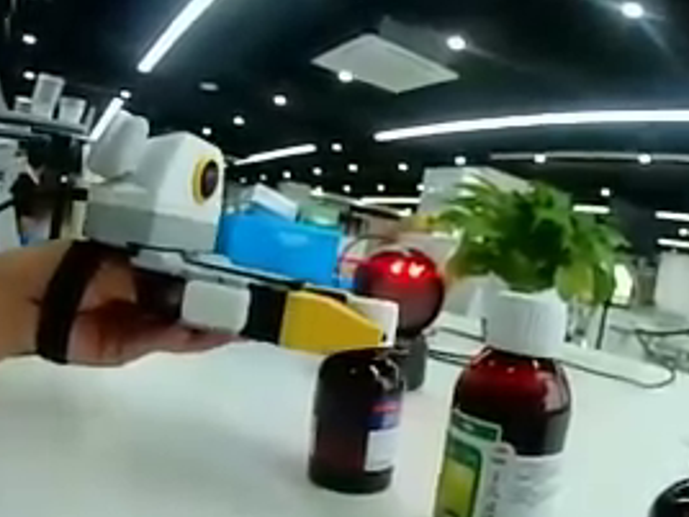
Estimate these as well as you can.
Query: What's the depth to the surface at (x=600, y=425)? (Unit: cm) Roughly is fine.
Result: 45 centimeters
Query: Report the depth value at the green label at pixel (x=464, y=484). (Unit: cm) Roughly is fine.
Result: 19 centimeters
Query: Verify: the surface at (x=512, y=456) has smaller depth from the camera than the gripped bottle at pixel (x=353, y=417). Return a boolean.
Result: True
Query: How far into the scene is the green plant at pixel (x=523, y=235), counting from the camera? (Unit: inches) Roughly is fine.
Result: 35 inches
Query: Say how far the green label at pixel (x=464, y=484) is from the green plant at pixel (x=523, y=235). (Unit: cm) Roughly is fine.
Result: 75 centimeters
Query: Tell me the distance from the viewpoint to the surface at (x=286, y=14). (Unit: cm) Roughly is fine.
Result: 398 centimeters
